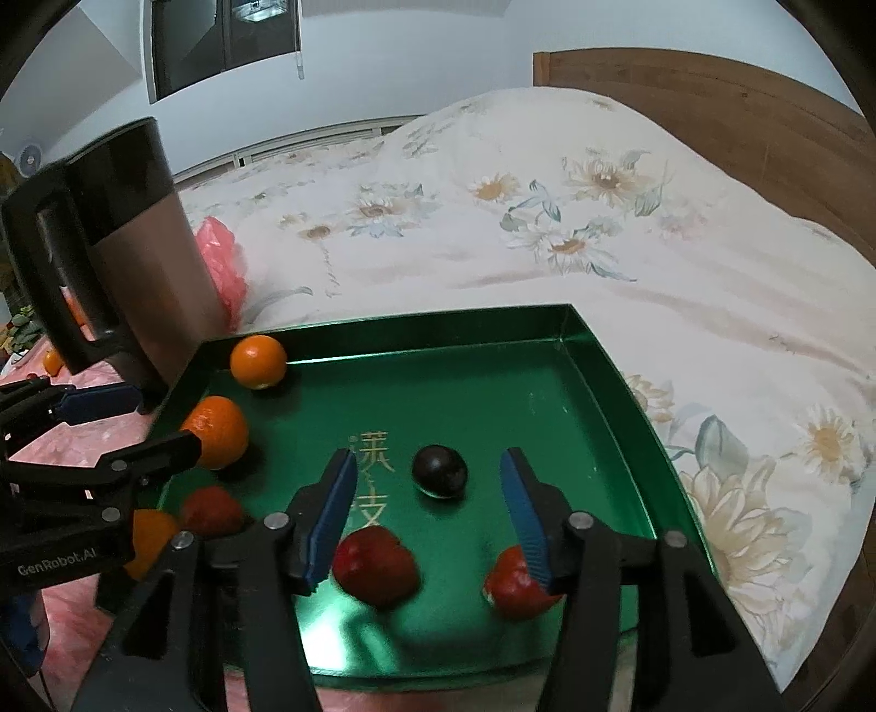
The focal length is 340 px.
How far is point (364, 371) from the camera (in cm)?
23.4
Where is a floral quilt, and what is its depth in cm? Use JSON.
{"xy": [548, 219], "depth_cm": 39.9}
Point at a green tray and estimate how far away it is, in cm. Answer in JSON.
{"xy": [612, 372], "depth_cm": 18.3}
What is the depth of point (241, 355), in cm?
20.6
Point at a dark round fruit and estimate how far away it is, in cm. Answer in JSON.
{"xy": [439, 470], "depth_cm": 14.8}
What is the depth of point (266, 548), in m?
0.061
